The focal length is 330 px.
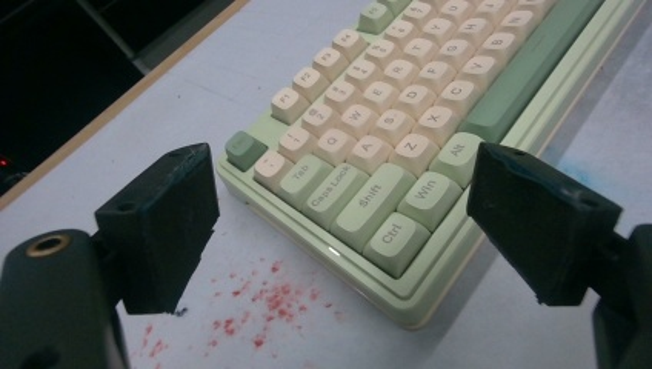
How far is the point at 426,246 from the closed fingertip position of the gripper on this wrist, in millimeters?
49

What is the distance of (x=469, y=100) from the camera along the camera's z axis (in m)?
0.155

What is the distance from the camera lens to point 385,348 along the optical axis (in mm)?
133

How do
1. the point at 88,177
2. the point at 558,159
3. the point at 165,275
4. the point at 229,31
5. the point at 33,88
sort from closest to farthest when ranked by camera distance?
the point at 165,275, the point at 558,159, the point at 88,177, the point at 229,31, the point at 33,88

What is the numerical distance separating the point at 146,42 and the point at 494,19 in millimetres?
1623

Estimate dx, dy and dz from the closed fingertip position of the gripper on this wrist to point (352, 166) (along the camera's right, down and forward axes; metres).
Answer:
(0.007, -0.004, 0.047)

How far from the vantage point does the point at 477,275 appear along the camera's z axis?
13.6 cm

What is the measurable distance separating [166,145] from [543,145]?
27.8 cm

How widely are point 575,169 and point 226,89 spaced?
10.75 inches

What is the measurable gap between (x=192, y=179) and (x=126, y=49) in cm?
163.0

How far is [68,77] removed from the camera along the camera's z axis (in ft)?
4.470

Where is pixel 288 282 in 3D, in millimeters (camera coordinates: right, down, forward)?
(-19, 49, 167)

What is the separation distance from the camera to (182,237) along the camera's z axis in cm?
8.2

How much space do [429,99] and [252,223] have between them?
0.395ft

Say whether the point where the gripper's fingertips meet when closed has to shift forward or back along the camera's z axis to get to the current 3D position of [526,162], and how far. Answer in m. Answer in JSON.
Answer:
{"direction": "back", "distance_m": 0.021}

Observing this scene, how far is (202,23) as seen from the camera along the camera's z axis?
1.577 meters

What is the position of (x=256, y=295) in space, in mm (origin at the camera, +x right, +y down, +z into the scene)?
(-36, 56, 170)

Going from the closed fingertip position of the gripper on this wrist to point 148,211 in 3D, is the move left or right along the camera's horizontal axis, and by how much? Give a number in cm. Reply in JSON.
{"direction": "left", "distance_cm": 4.2}

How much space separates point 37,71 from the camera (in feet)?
4.284

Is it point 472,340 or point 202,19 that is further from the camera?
point 202,19

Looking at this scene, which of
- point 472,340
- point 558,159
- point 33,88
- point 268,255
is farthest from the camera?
point 33,88

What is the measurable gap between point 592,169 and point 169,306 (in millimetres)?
169

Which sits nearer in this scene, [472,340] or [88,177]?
[472,340]

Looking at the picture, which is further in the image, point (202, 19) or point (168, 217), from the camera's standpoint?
point (202, 19)

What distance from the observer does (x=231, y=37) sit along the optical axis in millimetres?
377

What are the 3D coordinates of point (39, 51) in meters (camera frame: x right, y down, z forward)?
(-1.101, -0.512, 1.270)

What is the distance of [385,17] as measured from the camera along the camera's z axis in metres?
0.213
